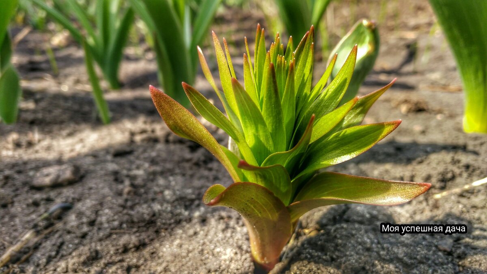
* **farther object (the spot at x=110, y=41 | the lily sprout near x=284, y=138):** spot at x=110, y=41
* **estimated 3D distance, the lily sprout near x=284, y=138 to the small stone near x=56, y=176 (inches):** 6.4
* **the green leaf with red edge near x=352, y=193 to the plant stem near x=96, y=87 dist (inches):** 8.8
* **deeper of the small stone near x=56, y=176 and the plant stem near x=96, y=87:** plant stem
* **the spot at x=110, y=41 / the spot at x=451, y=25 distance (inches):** 11.1
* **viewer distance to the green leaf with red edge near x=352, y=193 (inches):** 6.5
